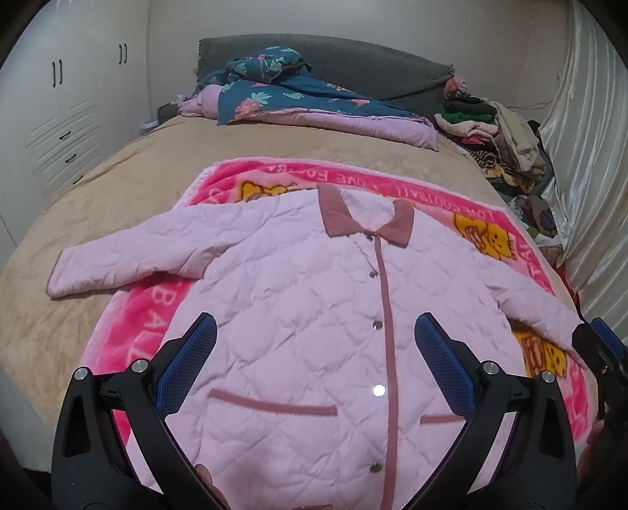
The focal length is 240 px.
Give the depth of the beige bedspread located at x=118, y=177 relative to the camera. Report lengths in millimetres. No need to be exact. Around 658 millimetres.
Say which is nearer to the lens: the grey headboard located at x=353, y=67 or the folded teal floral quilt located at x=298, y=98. Should be the folded teal floral quilt.
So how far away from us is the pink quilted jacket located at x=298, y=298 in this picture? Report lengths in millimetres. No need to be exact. Its depth is about 343 millimetres.
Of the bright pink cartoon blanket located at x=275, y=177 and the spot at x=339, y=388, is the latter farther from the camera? No.
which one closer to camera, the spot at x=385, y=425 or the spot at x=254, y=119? That's the spot at x=385, y=425.
